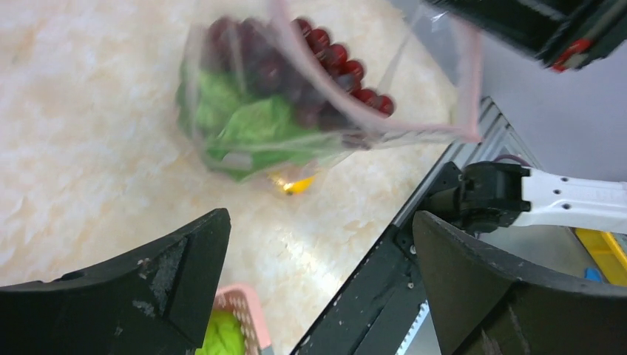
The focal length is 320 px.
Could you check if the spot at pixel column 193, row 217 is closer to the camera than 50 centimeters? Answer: yes
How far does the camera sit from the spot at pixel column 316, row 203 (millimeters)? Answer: 441 millimeters
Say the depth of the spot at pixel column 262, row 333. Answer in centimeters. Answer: 29.1 centimeters
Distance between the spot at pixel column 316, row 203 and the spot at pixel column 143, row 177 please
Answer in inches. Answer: 8.5 inches
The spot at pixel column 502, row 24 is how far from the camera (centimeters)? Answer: 19.5 centimeters
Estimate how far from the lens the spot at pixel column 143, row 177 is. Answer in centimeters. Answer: 35.4 centimeters
